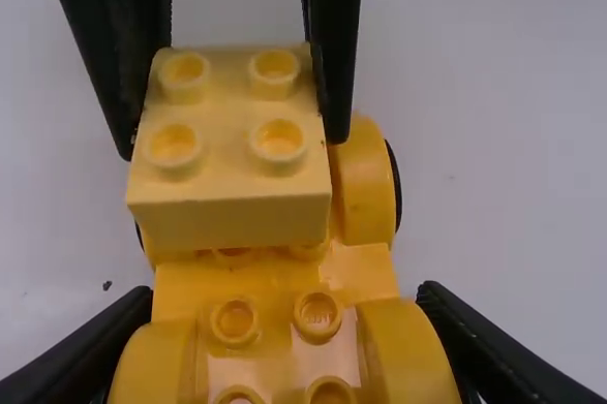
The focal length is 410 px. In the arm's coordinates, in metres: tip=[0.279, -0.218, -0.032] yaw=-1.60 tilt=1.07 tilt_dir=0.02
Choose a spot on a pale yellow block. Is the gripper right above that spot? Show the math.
Pale yellow block: pixel (230, 187)
Where the gripper would land: (287, 306)
Gap right in the image ≈ -0.005 m
Gap up in the image ≈ 0.006 m
Image right, in the arm's axes = (cos(yaw), sin(yaw)) = (cos(-1.60), sin(-1.60)) = (-0.029, -1.000)
Image up, in the arm's axes = (-sin(yaw), cos(yaw)) = (1.000, -0.029)
Move = gap right × image right + gap up × image up = -0.005 × (-0.029, -1.000) + 0.006 × (1.000, -0.029) = (0.006, 0.005) m
Target = tip + move = (0.279, -0.218) + (0.006, 0.005) = (0.285, -0.213) m
Length of the move = √(0.006² + 0.005²) = 0.008 m
Lined up (within 0.02 m)? 0.008 < 0.02, so yes
